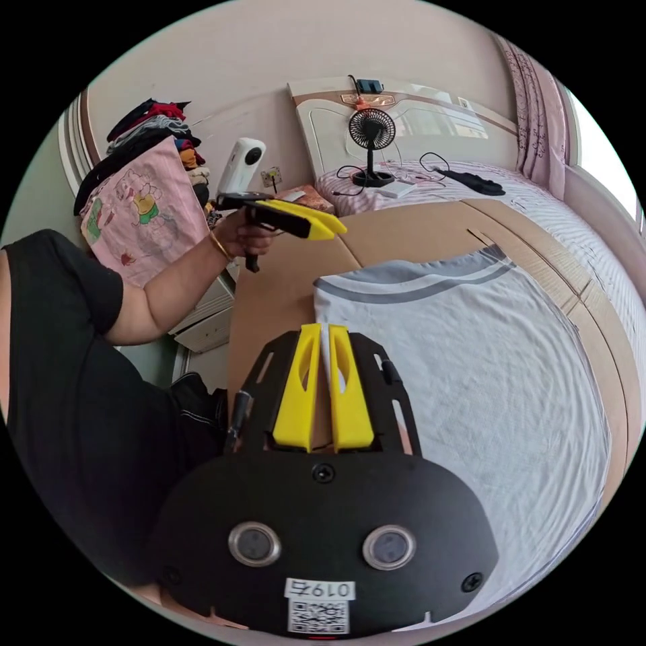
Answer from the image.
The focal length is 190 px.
Input: what depth is the surface at (373,429) at
(Unit: cm) Number only.
Output: 6.2
Input: What is the distance between the camera and the surface at (306,294) (cm)? Number only.
Output: 40.9
Input: Tell me the distance from the camera to the surface at (261,176). (Unit: cm) Number only.
Output: 118.8
Input: Let me know the depth of the surface at (465,186). (Unit: cm) Number only.
Output: 77.7
Input: Measure how far the surface at (465,186) and the surface at (373,429) are from each other. (Unit: cm) Number only.
Output: 143.8
Input: Depth of the surface at (375,420) from the viewer (cm)? Number only.
Output: 6.4
Input: how far away is the surface at (278,193) from the camera in this shot
(Unit: cm) Number only.
Output: 120.4
